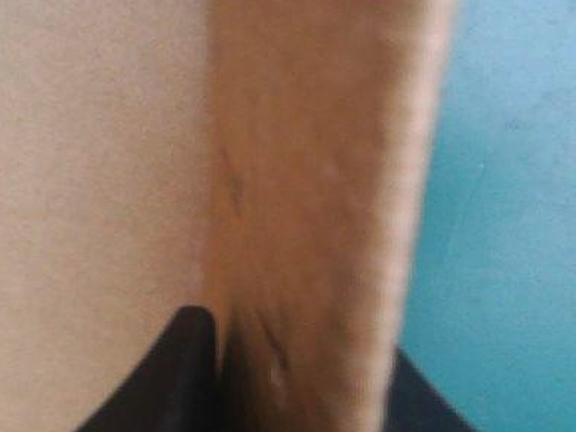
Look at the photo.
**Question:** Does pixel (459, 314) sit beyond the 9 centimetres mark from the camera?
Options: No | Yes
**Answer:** Yes

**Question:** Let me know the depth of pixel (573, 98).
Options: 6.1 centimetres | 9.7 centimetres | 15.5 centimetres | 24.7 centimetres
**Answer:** 15.5 centimetres

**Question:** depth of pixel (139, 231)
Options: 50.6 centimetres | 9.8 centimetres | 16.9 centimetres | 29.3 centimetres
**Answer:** 16.9 centimetres

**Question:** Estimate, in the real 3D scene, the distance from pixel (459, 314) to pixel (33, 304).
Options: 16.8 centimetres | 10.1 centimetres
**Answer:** 10.1 centimetres

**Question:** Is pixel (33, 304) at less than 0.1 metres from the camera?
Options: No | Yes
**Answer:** No

